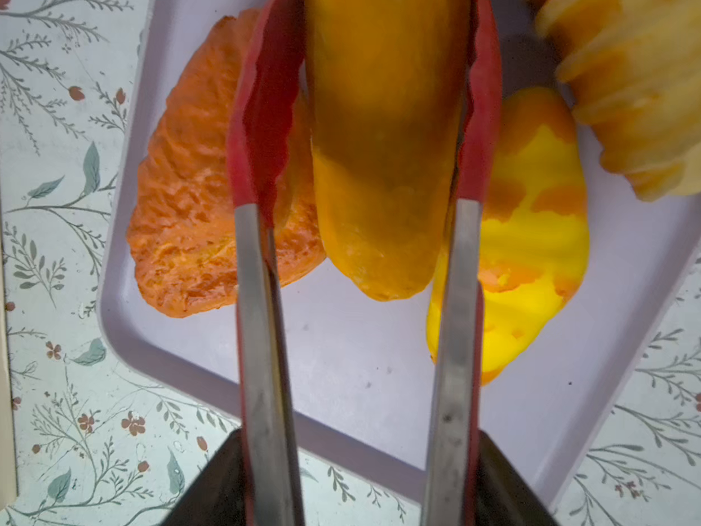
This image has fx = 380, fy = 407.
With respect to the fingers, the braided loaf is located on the right.
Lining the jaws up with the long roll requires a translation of 1 centimetre right and 5 centimetres up.
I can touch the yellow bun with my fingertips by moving 7 centimetres right, 2 centimetres up and 7 centimetres forward.
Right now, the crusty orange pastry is 12 centimetres from the gripper tips.
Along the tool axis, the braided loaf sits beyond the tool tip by 6 centimetres.
